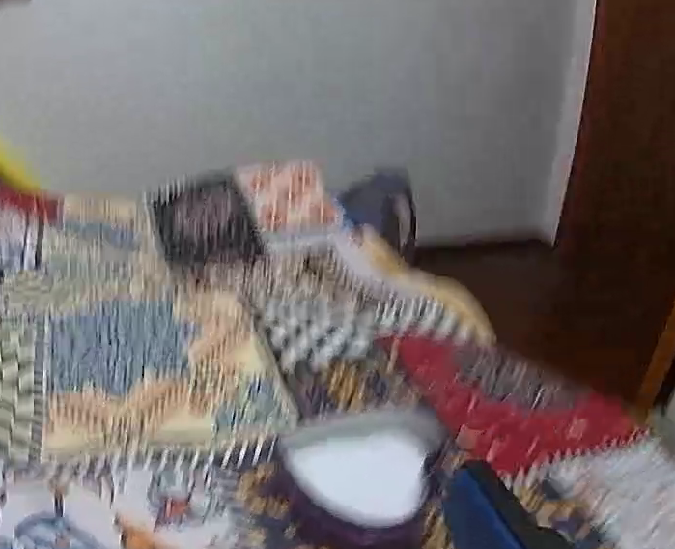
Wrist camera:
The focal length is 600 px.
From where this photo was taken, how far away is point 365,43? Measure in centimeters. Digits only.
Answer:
164.7
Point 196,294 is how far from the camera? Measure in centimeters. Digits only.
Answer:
51.1
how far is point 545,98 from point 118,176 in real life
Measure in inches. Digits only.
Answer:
61.1
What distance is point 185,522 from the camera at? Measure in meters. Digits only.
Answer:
0.301
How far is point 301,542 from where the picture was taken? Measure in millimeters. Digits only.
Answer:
296
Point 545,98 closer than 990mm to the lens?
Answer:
Nope.
